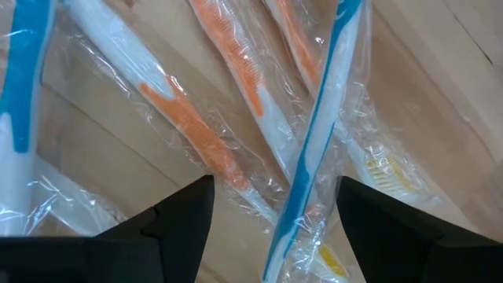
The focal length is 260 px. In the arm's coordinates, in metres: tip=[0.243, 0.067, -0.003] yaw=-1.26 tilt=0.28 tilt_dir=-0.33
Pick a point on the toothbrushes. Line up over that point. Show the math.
Toothbrushes: at (315, 149)
Where the gripper would land: (269, 178)
Gap right in the picture ≈ 0.014 m
Gap up in the picture ≈ 0.017 m
Picture right, in the arm's axes = (cos(yaw), sin(yaw)) = (cos(-1.26), sin(-1.26)) = (0.306, -0.952)
Picture up, in the arm's axes = (-sin(yaw), cos(yaw)) = (0.952, 0.306)
Move = gap right * picture right + gap up * picture up = 0.014 * (0.306, -0.952) + 0.017 * (0.952, 0.306) = (0.020, -0.008) m
Target = tip + move = (0.243, 0.067) + (0.020, -0.008) = (0.263, 0.059) m
Distance to move = sqrt(0.020^2 + (-0.008)^2) = 0.022 m
Lined up before moving (within 0.02 m)? 0.022 >= 0.02, so no
